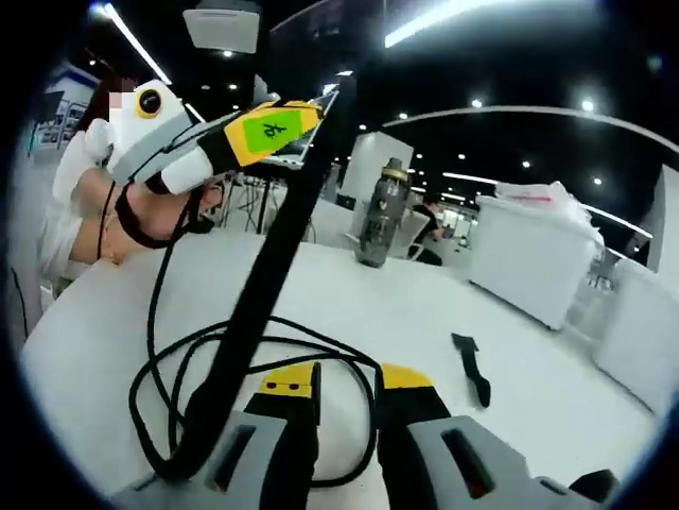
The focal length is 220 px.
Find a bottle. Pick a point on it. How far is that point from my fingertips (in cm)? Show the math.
Where the fingertips would meet: pixel (370, 347), depth ≈ 12.8 cm
Bottle: pixel (389, 196), depth ≈ 46.8 cm
Forward = object depth - fingertip depth = 46.8 - 12.8 = 34.0 cm
Right of the fingertips ≈ 7.1 cm
Down from the fingertips ≈ -18.4 cm
Total distance = √(forward² + right² + down²) = √(34.0² + 7.1² + (-18.4)²) = 39.3 cm
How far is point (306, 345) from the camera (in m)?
0.181
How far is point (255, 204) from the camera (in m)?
1.678
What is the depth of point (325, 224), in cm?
214.6
